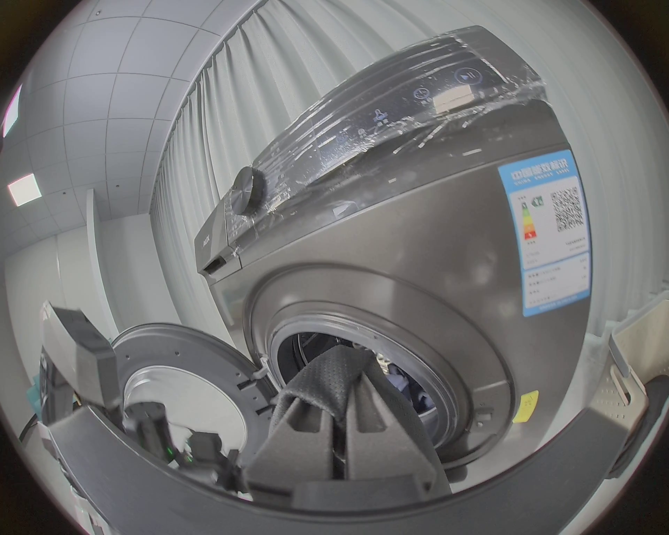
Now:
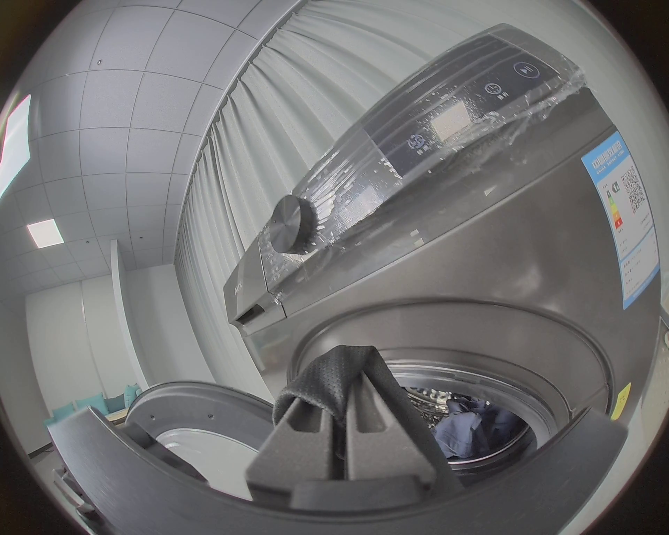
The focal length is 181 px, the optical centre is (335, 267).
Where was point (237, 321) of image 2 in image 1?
[205, 270]
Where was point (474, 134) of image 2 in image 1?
[384, 137]
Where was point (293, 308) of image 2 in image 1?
[247, 260]
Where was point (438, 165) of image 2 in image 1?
[352, 160]
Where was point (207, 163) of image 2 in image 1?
[192, 110]
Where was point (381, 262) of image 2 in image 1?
[307, 230]
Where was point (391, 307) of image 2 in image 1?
[314, 266]
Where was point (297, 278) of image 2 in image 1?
[250, 236]
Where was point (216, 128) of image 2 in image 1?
[206, 74]
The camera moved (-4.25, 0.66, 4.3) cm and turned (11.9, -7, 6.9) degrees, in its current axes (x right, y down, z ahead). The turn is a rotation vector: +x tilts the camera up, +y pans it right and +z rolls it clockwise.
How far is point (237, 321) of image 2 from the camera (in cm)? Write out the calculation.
Same point in image 1: (205, 270)
Lens distortion: too large to triangulate
Depth ≈ 31.9 cm
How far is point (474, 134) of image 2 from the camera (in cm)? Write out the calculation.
Same point in image 1: (384, 137)
Lens distortion: too large to triangulate
Depth ≈ 7.4 cm
